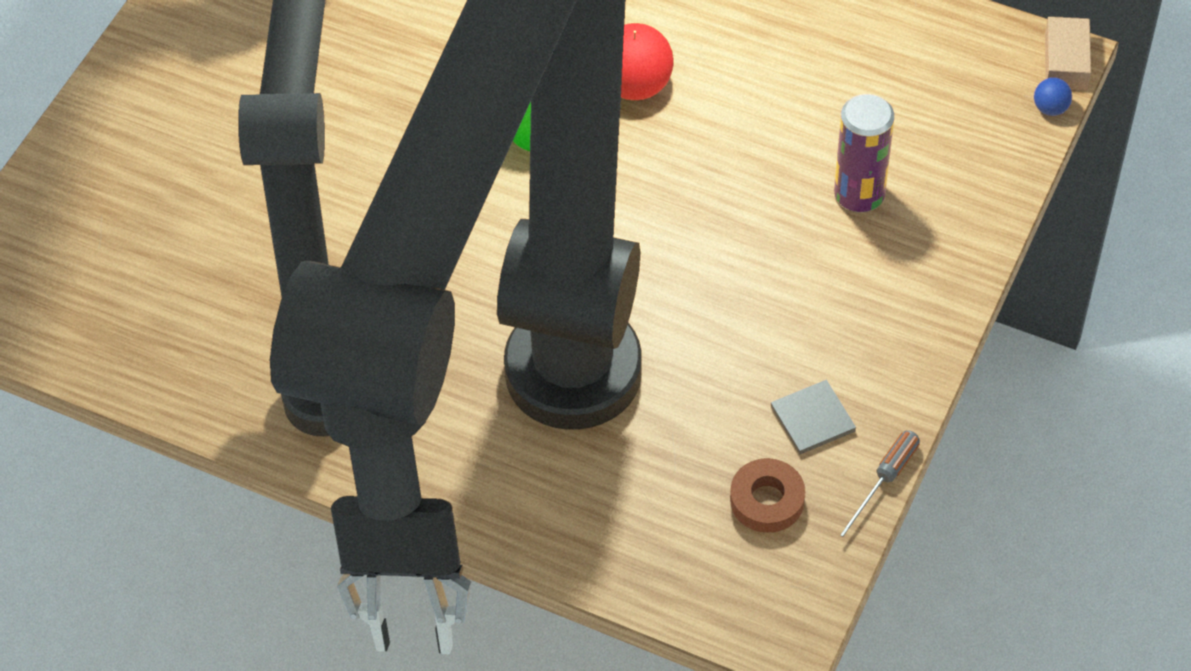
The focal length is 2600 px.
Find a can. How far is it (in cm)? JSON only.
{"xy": [863, 152], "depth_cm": 258.3}
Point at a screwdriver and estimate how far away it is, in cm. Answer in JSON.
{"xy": [891, 465], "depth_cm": 247.6}
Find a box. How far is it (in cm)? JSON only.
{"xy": [1068, 51], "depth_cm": 274.6}
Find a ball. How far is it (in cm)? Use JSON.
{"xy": [1052, 96], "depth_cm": 270.5}
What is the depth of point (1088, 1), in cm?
299.4
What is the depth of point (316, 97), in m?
2.242
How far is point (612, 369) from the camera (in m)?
2.525
